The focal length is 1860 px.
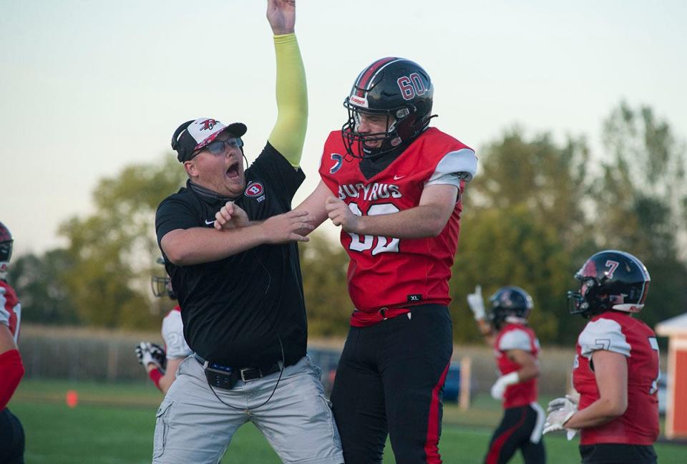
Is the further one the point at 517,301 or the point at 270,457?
the point at 270,457

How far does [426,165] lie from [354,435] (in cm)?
148

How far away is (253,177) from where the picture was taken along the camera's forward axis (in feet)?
34.4

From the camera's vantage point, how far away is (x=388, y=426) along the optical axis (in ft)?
29.9

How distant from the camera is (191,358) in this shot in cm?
1016

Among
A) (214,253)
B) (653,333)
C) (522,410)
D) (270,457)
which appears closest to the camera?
(214,253)

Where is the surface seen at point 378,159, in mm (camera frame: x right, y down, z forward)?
(179, -375, 9609)

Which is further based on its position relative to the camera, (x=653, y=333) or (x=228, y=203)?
(x=653, y=333)

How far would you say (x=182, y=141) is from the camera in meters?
10.2

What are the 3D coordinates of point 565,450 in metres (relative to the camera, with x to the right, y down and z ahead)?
(3.64, 3.57, 30.48)

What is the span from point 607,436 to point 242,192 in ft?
7.94

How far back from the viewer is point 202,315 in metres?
9.83

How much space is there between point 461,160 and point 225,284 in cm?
150

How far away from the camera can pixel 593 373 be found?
34.3 feet

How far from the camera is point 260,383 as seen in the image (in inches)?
382

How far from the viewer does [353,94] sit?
955 cm

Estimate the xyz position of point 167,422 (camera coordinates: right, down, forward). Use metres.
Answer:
(-0.91, 0.99, 9.65)

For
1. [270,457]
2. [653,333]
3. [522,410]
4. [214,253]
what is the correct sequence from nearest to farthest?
1. [214,253]
2. [653,333]
3. [522,410]
4. [270,457]

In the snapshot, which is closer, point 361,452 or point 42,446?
point 361,452

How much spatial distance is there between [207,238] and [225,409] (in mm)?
1077

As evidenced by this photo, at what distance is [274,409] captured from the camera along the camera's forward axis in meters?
9.72

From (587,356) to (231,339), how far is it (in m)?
2.12

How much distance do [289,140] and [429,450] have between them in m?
2.47
